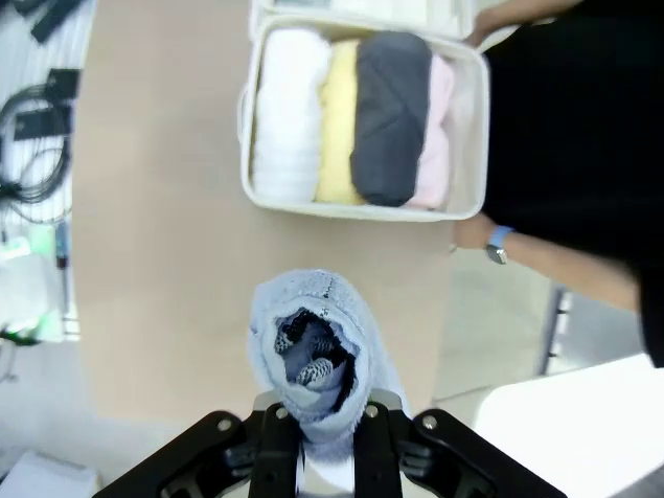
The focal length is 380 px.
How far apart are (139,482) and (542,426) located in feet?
2.94

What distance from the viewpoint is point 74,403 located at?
1339 millimetres

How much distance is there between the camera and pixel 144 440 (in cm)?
141.7

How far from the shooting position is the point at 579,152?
399 mm

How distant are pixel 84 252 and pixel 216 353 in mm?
260

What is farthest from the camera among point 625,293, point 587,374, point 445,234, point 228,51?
point 587,374

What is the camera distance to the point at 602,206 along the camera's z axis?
385mm

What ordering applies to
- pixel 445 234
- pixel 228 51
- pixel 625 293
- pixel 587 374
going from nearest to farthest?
pixel 625 293, pixel 228 51, pixel 445 234, pixel 587 374

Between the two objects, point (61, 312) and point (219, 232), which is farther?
point (61, 312)

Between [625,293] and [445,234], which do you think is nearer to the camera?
[625,293]

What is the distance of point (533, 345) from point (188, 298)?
69.63 inches

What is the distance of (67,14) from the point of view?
1.760ft

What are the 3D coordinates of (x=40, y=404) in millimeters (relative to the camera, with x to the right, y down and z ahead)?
(-1382, 725, 1307)

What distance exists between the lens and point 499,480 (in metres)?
0.07

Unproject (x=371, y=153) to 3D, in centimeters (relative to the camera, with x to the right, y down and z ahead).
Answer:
(4.4, -10.7, 41.4)

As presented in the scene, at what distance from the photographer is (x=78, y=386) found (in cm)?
133.5

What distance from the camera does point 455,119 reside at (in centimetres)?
48.2

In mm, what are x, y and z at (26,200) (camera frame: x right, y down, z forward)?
(-610, -101, 581)

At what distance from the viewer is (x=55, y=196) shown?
59.9 cm

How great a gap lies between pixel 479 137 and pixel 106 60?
54.8 centimetres

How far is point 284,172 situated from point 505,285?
1476mm

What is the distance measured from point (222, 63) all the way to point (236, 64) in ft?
0.07
